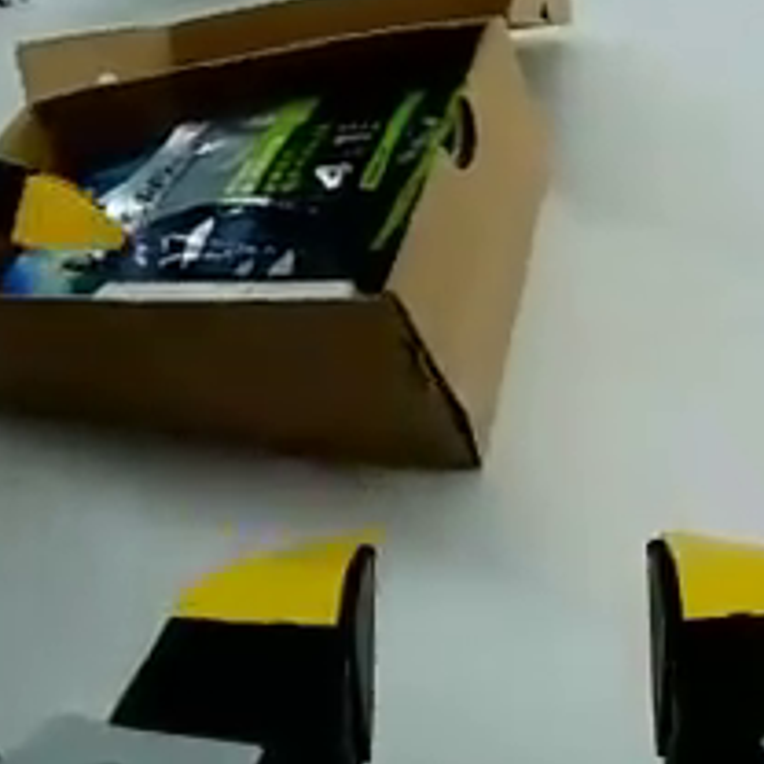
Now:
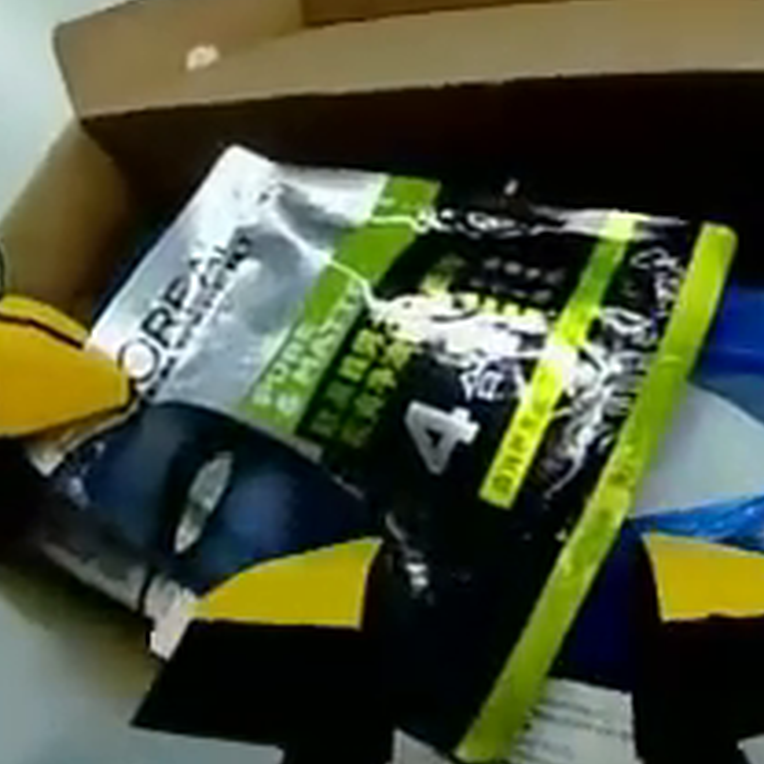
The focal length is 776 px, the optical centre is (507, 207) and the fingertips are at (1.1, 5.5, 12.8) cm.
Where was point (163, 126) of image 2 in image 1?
[83, 113]
